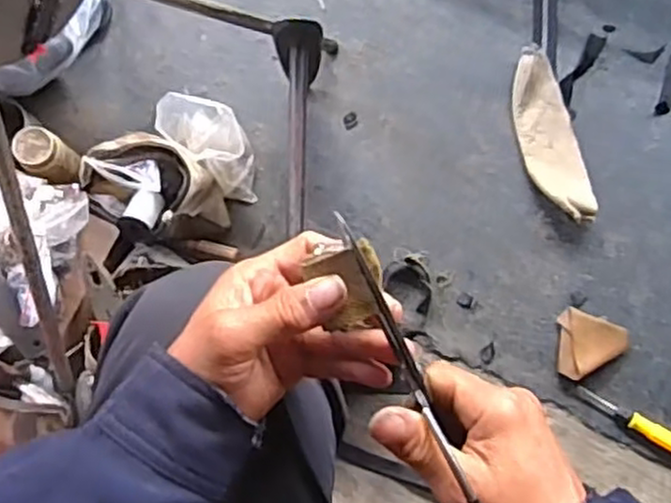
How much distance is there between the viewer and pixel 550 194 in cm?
81.6

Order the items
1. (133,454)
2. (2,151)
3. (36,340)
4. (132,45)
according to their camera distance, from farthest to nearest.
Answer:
(132,45)
(36,340)
(2,151)
(133,454)

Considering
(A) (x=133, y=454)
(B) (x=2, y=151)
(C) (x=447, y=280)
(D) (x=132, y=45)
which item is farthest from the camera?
(D) (x=132, y=45)

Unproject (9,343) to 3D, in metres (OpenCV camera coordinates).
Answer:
(-0.317, 0.091, 0.714)

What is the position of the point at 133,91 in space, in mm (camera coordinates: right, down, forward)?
(-238, -187, 882)

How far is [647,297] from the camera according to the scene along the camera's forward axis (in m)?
0.790

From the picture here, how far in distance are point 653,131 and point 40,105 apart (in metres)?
0.698

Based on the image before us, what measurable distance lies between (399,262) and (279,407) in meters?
0.396

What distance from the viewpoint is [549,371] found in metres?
0.777

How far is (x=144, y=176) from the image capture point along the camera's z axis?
2.477 ft

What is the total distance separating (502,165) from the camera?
846mm

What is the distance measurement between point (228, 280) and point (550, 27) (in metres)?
0.646

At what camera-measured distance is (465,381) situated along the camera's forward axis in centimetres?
38.4

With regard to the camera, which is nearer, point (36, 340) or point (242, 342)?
point (242, 342)

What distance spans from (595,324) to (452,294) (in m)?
0.153

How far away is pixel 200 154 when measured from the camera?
2.569 ft

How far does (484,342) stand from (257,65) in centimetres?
41.7

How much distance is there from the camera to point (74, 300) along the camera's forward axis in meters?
0.745

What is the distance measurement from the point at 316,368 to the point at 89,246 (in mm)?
421

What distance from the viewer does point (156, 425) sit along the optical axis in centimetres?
35.0

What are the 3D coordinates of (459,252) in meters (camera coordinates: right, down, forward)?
(0.138, 0.003, 0.821)

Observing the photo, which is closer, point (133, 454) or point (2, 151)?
point (133, 454)

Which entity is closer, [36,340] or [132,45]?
[36,340]
